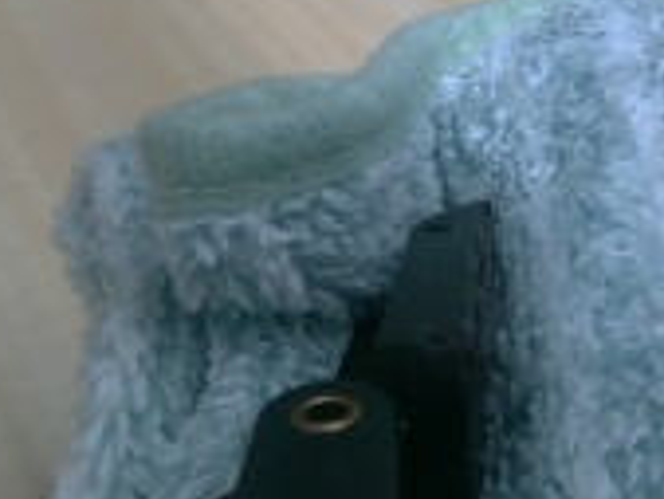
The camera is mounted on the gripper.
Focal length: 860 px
Checking: how far is the pale green fluffy cloth @ (618,147) from my camera right now? Tell me briefly. Answer: Estimated at 11.6cm.
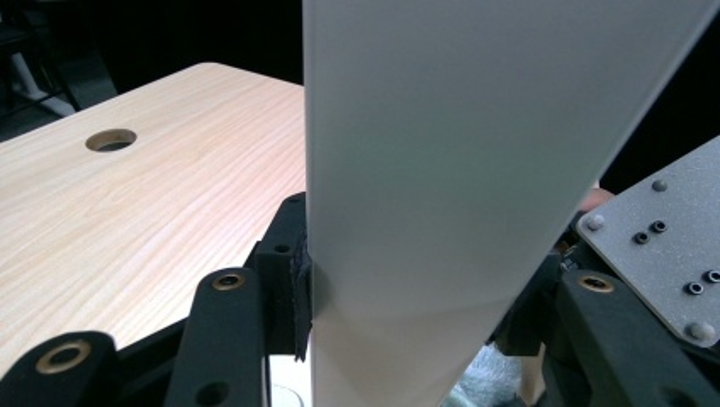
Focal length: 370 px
Checking: how far is pixel (80,158) from my camera right now? Tell me briefly. Answer: Estimated at 37.7cm.
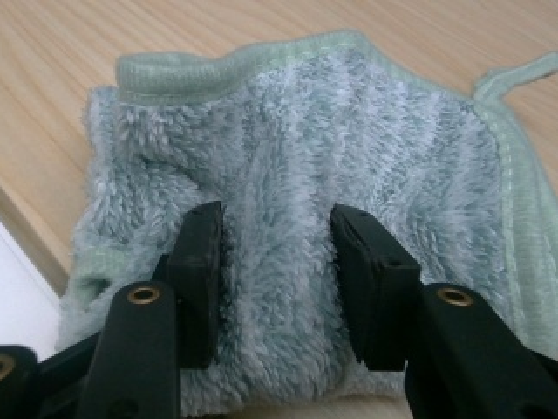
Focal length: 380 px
Checking: how far is the fluffy pale green cloth @ (361,131) from my camera right now? Tell me briefly. Answer: Estimated at 10.3cm.
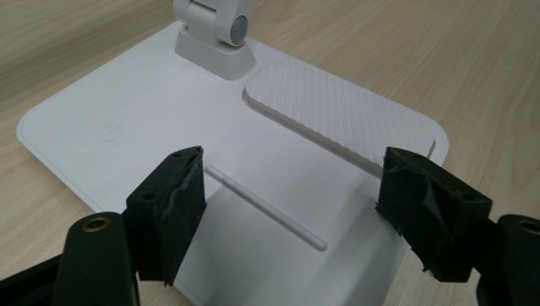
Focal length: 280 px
Checking: how far is the faint embossed touch symbol @ (112,133) from my camera right now? Tell me briefly. Answer: Estimated at 12.8cm.
